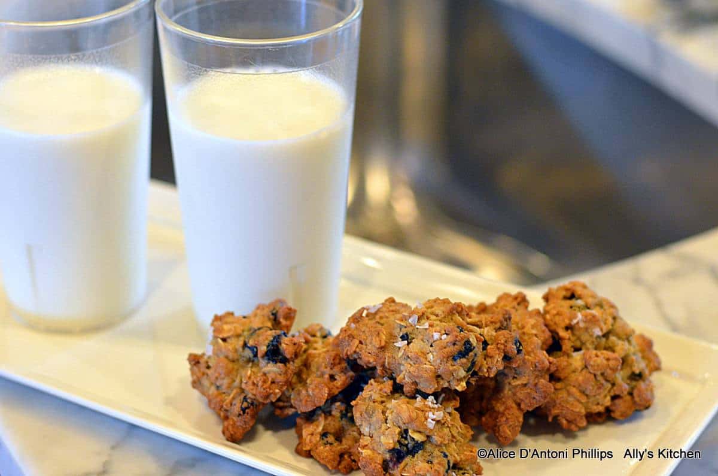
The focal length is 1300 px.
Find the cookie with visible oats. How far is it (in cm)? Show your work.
Pixel: (426, 343)
Edge pixels: (337, 336), (516, 351)
Span in the image = sqrt((516 - 337)^2 + (351 - 336)^2) = 180 px
Actual span: about 6.6 cm
Distance from the camera = focal length * actual span / span in the image = 1300 * 6.6 / 180 = 47.7 cm
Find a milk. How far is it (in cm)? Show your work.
Pixel: (262, 190)
Edge pixels: (255, 74), (297, 326)
Span in the image = sqrt((297 - 255)^2 + (326 - 74)^2) = 255 px
Actual span: about 10.4 cm
Distance from the camera = focal length * actual span / span in the image = 1300 * 10.4 / 255 = 53.0 cm
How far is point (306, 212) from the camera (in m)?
0.539
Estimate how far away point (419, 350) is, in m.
0.471
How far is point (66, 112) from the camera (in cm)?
53.6
